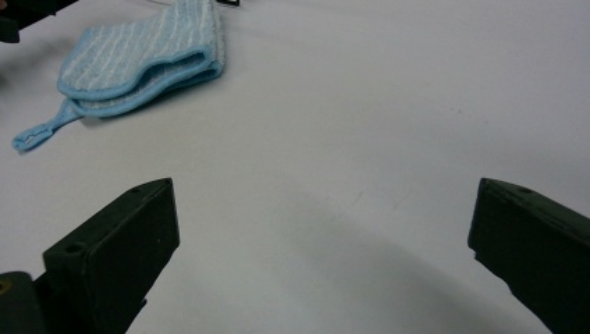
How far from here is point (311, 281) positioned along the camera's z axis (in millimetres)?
137

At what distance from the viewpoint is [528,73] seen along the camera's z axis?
18.3cm

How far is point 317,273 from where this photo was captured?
138 millimetres

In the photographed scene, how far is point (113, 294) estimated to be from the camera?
0.06 meters

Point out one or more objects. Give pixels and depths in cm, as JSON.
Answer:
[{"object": "cloth", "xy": [142, 59], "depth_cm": 26.2}]

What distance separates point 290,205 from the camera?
164 millimetres

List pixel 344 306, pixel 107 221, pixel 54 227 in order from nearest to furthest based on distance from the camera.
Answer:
pixel 107 221, pixel 344 306, pixel 54 227

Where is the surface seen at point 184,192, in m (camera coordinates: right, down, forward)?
(-0.068, 0.016, 0.188)

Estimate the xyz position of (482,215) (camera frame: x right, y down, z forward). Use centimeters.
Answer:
(5.2, 1.3, 8.3)

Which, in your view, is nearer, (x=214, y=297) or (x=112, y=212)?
(x=112, y=212)

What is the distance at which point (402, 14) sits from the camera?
0.25 metres

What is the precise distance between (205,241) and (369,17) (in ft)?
0.75

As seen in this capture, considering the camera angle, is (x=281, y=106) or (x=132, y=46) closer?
(x=281, y=106)

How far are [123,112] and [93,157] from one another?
1.80 inches

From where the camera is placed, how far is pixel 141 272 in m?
0.07

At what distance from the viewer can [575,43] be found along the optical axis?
0.619ft

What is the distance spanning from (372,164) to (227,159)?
9.2cm

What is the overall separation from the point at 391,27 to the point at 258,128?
142 mm
